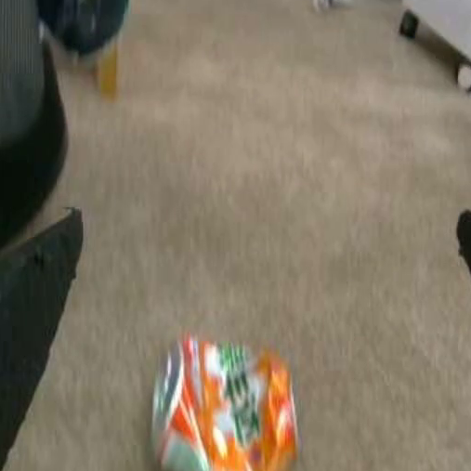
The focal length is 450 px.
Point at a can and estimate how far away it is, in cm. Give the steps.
Position in the image: (226, 415)
Endpoints: (152, 407), (297, 433)
Span in the image = sqrt((297 - 152)^2 + (433 - 407)^2) = 147 px
Real span ≈ 10.3 cm
Depth = focal length * real span / span in the image = 450 * 10.3 / 147 = 31.5 cm
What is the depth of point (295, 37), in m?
0.99
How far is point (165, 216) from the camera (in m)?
0.50
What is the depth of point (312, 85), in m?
0.83
